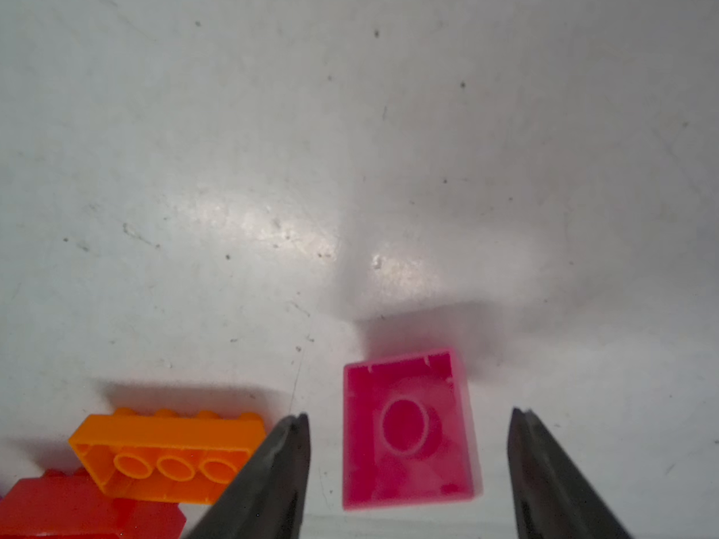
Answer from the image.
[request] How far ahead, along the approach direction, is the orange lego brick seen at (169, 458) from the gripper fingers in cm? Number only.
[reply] 2.0
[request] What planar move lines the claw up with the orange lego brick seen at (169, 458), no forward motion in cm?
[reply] left 8.1, down 3.9
